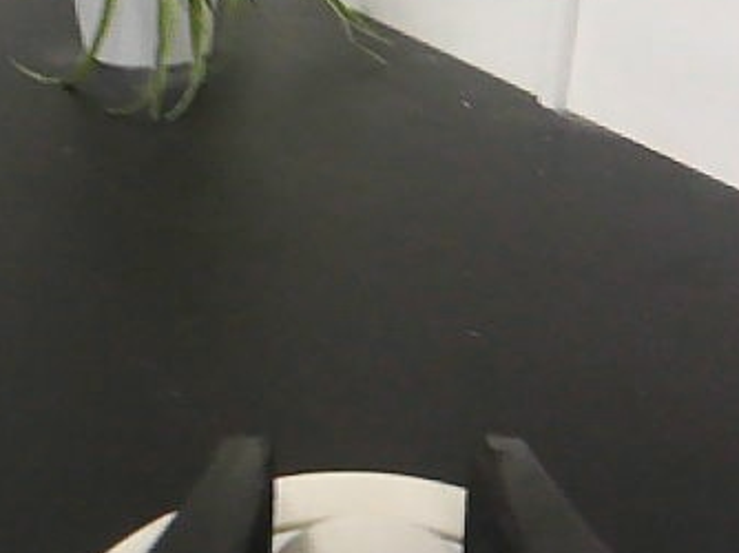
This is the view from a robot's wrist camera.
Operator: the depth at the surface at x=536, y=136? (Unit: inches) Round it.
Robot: 40 inches.
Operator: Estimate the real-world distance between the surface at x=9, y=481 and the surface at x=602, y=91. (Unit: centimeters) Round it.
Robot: 70 centimeters.
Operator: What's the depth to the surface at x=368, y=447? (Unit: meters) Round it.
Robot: 0.59 meters.
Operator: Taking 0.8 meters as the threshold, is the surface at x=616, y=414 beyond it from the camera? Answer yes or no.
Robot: No.
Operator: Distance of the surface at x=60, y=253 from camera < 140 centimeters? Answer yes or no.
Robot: Yes.
